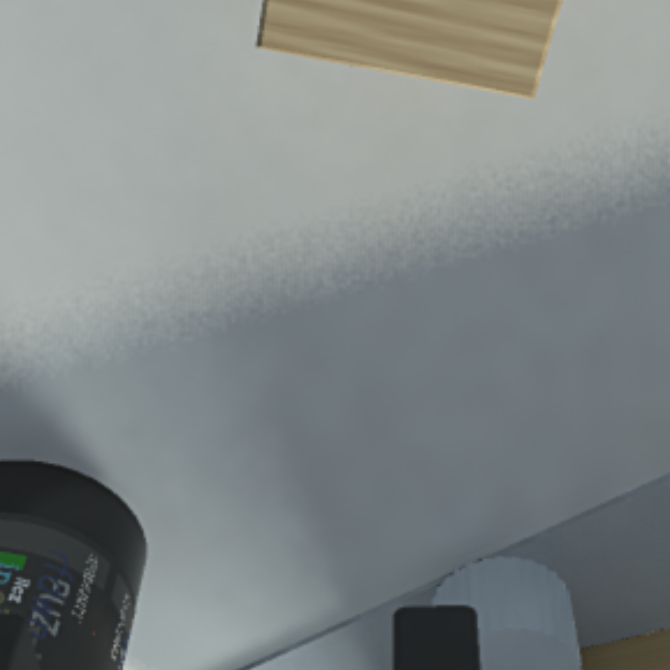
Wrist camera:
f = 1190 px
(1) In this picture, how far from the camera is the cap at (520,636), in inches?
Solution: 9.6 in
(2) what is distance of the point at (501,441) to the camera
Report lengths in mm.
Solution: 242 mm
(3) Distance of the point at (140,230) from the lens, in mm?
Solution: 216 mm
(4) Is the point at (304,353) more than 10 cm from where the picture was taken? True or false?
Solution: true
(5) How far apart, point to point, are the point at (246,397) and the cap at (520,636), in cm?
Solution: 7.4 cm
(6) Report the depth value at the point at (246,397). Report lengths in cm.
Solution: 23.7 cm
